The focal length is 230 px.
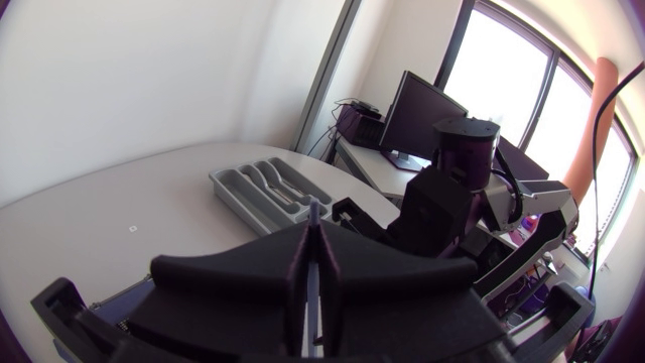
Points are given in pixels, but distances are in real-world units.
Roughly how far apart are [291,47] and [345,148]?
65.4cm

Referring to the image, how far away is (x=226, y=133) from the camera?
0.922 meters

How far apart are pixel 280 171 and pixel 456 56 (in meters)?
2.101

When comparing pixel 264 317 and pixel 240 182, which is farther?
pixel 240 182

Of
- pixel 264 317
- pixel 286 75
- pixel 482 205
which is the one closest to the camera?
pixel 264 317

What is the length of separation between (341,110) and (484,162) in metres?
1.469

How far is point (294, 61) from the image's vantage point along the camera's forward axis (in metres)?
1.066

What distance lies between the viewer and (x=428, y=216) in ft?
0.450

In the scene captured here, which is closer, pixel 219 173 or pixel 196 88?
pixel 219 173

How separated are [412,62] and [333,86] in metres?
0.924

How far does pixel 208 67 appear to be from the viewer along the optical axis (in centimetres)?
67.2

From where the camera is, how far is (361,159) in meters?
1.246

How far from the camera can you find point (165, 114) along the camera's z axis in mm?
617

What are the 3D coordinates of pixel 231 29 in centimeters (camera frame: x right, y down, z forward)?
(-28.5, -47.0, 66.0)

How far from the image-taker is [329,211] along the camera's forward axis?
2.097 feet

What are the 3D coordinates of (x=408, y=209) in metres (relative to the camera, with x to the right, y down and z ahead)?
(0.070, 0.032, 0.154)

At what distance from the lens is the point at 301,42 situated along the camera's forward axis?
3.380 ft
